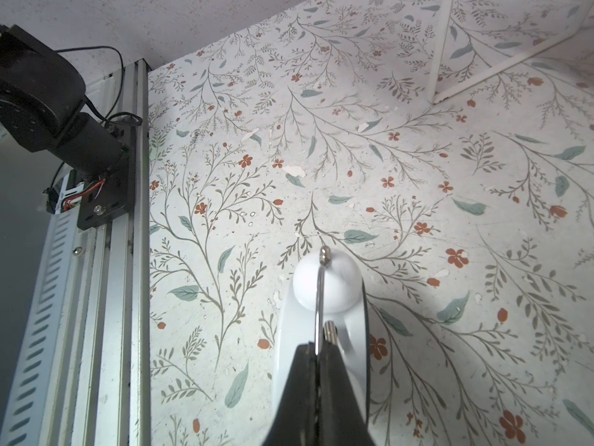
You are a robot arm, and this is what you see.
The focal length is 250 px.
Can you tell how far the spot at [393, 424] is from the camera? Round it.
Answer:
From the lens, the spot at [393, 424] is about 17 cm away.
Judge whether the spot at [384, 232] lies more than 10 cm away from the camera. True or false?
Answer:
true
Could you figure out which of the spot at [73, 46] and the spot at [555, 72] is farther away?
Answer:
Of the spot at [73, 46] and the spot at [555, 72], the more distant from the viewpoint is the spot at [73, 46].
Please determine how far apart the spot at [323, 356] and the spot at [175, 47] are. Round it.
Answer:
From the spot at [323, 356] to the spot at [175, 47] it is 71 cm.
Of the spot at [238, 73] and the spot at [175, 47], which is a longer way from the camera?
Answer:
In terms of distance to the camera, between the spot at [238, 73] and the spot at [175, 47] the larger belongs to the spot at [175, 47].
